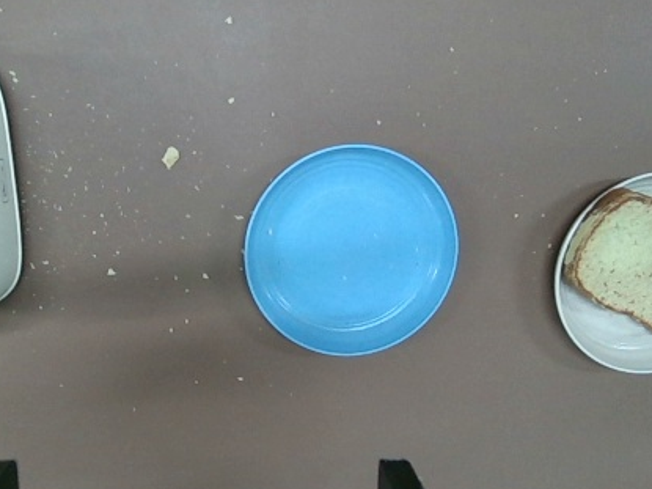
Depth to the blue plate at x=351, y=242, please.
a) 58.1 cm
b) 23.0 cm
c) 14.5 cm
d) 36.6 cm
a
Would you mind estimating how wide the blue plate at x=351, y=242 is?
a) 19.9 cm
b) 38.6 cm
a
